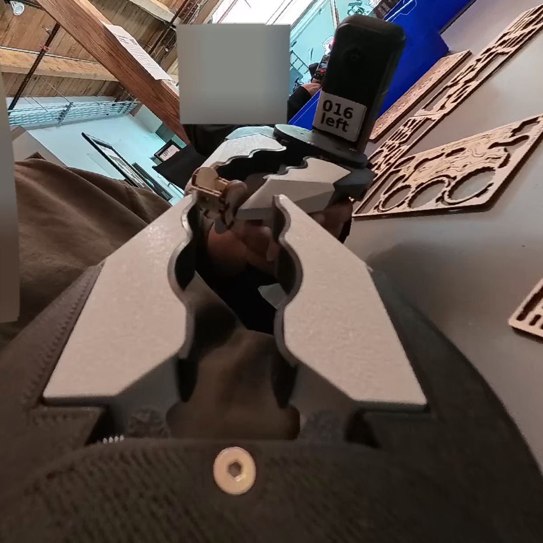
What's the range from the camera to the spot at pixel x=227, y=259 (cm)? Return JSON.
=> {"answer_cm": 39.5}
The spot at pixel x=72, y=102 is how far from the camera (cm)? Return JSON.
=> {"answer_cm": 409.4}
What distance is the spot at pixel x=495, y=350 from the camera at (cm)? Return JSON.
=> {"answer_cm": 17.1}
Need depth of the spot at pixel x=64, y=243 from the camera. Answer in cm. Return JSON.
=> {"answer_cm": 28.6}
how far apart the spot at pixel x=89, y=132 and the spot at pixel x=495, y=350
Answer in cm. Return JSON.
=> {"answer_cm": 533.2}
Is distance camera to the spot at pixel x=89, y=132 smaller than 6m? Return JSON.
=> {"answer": true}
